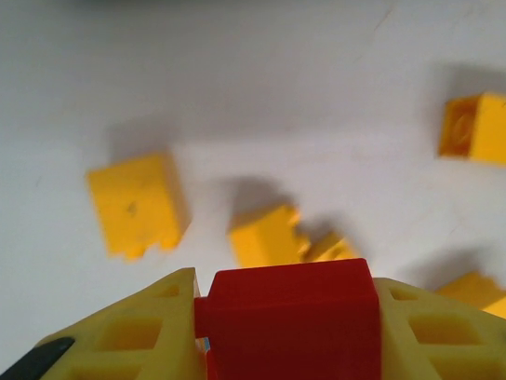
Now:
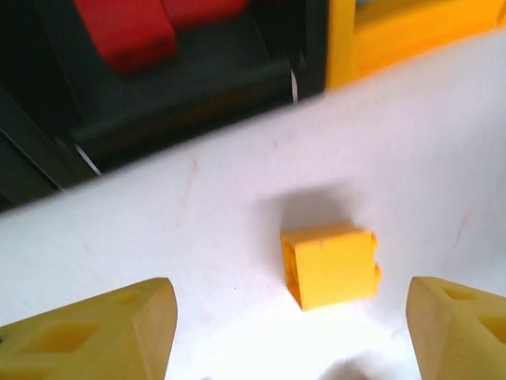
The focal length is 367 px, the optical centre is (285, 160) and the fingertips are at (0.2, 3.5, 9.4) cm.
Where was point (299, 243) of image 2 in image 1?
[488, 93]
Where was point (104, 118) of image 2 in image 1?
out of view
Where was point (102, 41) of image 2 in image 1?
out of view
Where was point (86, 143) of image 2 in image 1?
out of view
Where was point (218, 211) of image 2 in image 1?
[397, 61]
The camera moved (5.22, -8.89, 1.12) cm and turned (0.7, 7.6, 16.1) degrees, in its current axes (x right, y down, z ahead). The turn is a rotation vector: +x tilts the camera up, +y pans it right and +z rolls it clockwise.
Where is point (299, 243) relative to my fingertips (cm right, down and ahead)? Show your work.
Match in image 1: (488, 93)
Lens distortion: small
With the camera's turn undone = (488, 93) rotated by (-0.7, -7.6, -16.1) degrees = (405, 57)
Parallax in y = 57 − 243 = -186 px
Pixels from centre = 57 − 160 = -103 px
Depth = (focal length × move down − pixels from centre × move ahead) / parallax = (367 × (-8.89) − (-103) × 1.12) / (-186) = (-3262.63 − (-115.36)) / (-186) = -3147.27 / (-186) = 16.9 cm
Right of the camera = (x − centre x) × depth / focal length = (299 − 285) × 16.9 / 367 = 0.6 cm
Down from the camera = (y − centre y) × depth / focal length = (243 − 160) × 16.9 / 367 = 3.8 cm
From the fingertips = (right, down, depth) − fingertips = (0.6, 3.8, 16.9) − (0.2, 3.5, 9.4) = (0.4, 0.3, 7.5) cm
Between the fingers? no
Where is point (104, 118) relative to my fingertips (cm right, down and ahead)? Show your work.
Match in image 1: out of view, so can't triangulate
Depth by eye ≈ 13.8 cm
Right of the camera = (x − centre x) × depth / focal length = (104 − 285) × 13.8 / 367 = -6.8 cm
Down from the camera = (y − centre y) × depth / focal length = (118 − 160) × 13.8 / 367 = -1.6 cm
From the fingertips = (right, down, depth) − fingertips = (-6.8, -1.6, 13.8) − (0.2, 3.5, 9.4) = (-7.0, -5.1, 4.4) cm
Between the fingers? no
